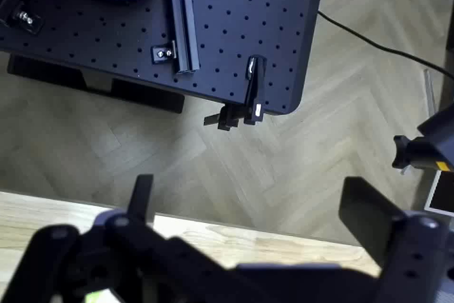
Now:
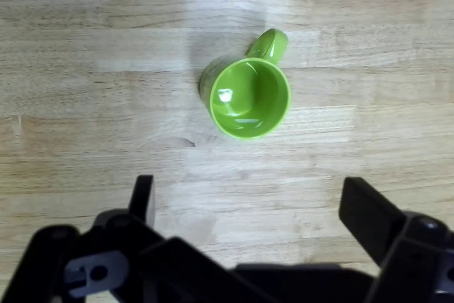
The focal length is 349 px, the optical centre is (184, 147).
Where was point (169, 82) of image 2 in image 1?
hidden
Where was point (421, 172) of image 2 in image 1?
out of view
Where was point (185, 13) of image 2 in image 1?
hidden
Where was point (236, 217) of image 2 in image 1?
out of view
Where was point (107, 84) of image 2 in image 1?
out of view
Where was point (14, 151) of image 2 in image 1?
out of view
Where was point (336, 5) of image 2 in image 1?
hidden
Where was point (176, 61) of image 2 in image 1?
hidden
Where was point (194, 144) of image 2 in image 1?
out of view
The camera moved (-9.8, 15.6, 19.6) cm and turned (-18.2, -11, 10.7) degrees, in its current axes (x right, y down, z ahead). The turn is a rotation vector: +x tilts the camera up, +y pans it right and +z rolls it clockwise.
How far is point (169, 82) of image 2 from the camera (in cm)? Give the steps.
In image 1: hidden, so can't triangulate
Depth: about 44.4 cm
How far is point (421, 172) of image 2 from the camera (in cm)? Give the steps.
In image 1: out of view, so can't triangulate
Depth: about 50.8 cm
